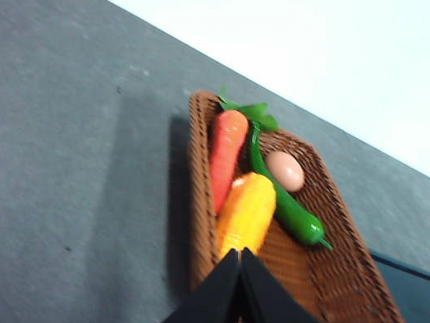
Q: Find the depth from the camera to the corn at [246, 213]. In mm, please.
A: 318 mm.
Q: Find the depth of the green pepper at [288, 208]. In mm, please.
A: 403 mm.
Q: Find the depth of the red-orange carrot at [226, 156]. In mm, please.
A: 387 mm.
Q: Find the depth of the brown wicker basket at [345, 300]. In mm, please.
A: 344 mm.
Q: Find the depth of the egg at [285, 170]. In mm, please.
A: 454 mm.
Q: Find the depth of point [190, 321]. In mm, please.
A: 79 mm.
